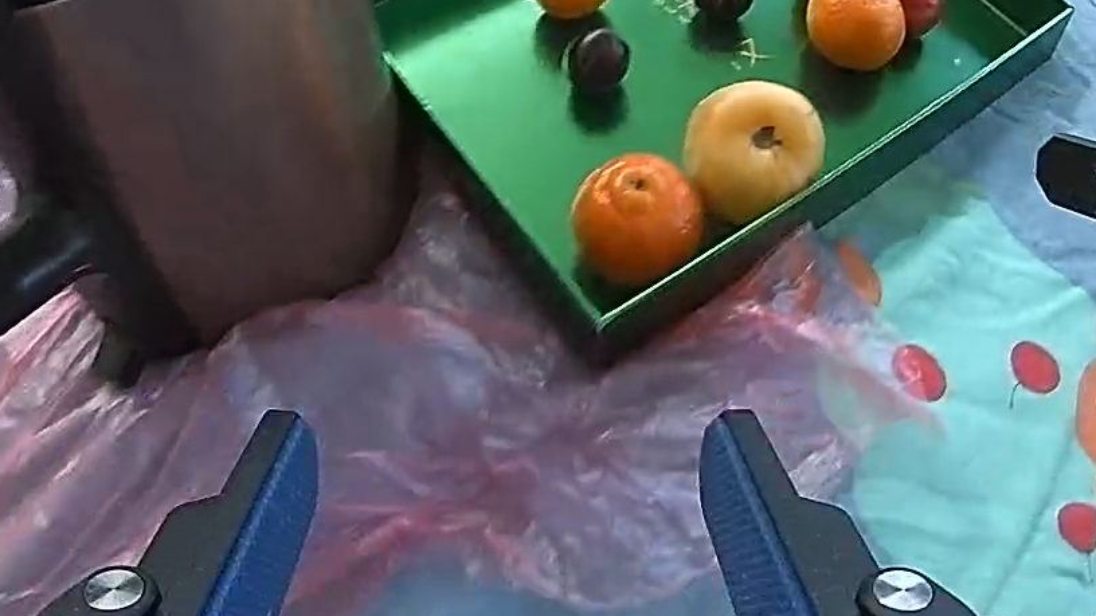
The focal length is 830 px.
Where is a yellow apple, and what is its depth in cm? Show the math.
Position in the image: (754, 150)
Endpoints: (722, 88), (782, 202)
Span in the image = sqrt((782 - 722)^2 + (202 - 88)^2) = 129 px
True span: about 4.6 cm
Distance = focal length * true span / span in the image = 830 * 4.6 / 129 = 29.6 cm
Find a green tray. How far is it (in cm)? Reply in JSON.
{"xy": [705, 275], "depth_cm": 26.5}
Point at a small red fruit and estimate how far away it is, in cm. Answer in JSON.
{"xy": [915, 0], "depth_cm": 33.8}
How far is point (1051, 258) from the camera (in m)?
0.28
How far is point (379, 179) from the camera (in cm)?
29.1
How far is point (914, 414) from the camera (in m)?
0.24
